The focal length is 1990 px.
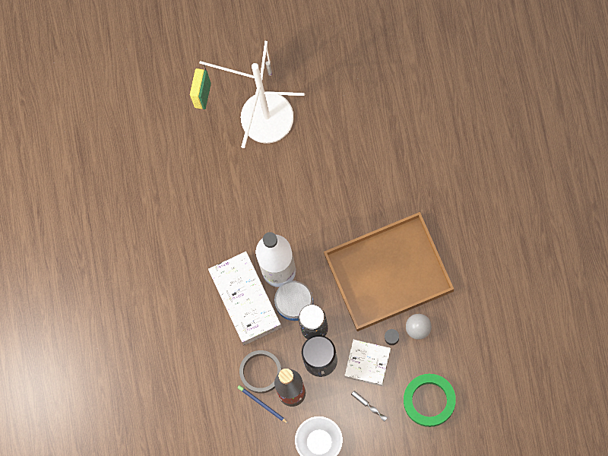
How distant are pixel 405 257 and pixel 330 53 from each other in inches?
20.00

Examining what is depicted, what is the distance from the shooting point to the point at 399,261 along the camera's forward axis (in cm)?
442.7

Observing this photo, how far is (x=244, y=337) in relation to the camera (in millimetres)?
4365

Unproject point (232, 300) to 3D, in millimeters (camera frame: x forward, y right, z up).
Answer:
(4386, -157, -160)

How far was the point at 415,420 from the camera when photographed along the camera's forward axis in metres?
4.320

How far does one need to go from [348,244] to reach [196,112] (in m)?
0.471

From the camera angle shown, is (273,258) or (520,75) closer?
(273,258)

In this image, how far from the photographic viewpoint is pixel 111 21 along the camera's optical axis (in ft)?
15.094

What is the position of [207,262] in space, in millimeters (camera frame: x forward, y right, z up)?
(4453, -215, -77)

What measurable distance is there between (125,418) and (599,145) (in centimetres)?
122.0

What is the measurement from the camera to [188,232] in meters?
4.471

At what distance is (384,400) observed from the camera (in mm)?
4359

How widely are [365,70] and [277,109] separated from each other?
22.2cm

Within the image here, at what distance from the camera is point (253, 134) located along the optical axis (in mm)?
4504

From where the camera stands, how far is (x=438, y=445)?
432.9 cm
